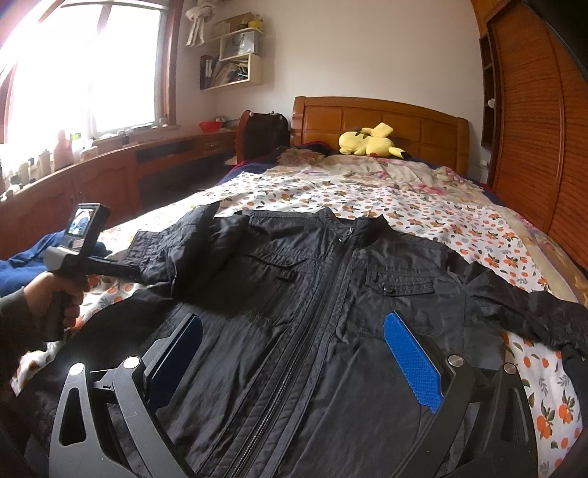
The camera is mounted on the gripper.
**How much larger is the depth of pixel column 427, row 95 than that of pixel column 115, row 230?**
29.0 inches

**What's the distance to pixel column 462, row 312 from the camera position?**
9.4 inches

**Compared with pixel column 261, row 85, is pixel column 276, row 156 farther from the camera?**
nope

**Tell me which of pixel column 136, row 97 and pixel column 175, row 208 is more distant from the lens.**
pixel column 136, row 97

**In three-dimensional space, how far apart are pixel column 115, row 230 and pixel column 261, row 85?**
74.0 inches

